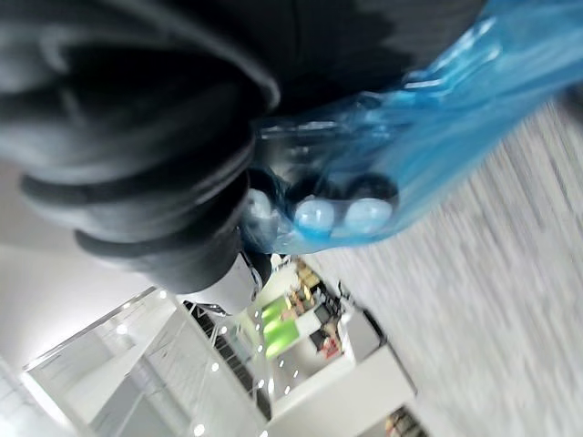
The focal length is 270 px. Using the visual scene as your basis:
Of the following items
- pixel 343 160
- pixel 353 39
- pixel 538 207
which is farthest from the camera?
pixel 538 207

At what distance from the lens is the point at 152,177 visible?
1.51 inches

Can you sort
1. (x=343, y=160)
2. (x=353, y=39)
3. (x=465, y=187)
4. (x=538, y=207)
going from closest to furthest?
(x=353, y=39) → (x=343, y=160) → (x=538, y=207) → (x=465, y=187)

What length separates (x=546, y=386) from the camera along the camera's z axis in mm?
196

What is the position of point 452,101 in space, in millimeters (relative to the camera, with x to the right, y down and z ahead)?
(37, -28, 61)

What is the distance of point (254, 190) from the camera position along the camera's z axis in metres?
0.078

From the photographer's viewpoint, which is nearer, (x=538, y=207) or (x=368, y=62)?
(x=368, y=62)

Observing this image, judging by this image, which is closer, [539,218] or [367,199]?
[367,199]

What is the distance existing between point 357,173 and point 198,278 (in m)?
0.049

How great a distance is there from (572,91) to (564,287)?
0.105 meters

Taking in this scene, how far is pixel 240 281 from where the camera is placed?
0.104 m

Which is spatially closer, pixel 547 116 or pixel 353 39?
pixel 353 39

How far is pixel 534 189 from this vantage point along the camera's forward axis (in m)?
0.096

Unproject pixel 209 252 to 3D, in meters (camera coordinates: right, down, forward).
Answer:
(-0.016, 0.005, 0.060)

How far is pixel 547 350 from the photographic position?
177 mm

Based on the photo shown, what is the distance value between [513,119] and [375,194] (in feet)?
0.128

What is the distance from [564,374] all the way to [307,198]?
0.753 feet

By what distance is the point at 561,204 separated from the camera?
0.090m

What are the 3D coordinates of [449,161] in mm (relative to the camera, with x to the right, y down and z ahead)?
(47, -19, 79)

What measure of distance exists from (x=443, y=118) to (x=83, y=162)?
72 millimetres

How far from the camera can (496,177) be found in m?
0.110

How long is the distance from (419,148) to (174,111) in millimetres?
63

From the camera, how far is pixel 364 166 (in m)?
0.073
